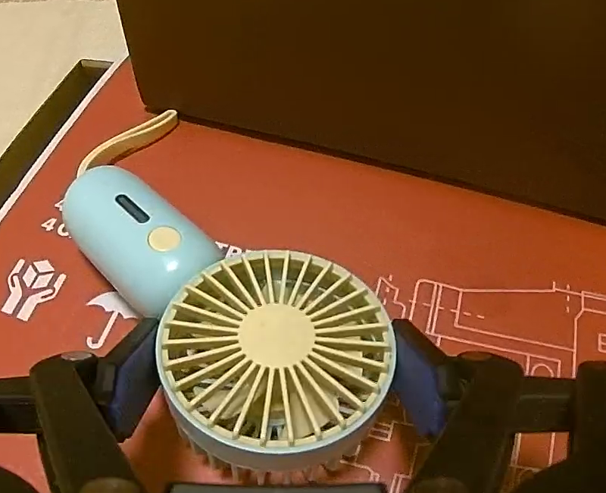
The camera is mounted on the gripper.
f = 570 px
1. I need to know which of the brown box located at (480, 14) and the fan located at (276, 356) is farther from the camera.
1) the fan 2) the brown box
2)
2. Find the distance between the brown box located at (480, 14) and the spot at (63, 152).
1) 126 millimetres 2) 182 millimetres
2)
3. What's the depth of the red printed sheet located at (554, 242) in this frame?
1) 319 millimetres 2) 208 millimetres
2)
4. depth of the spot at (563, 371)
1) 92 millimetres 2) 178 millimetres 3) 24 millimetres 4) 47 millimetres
2)
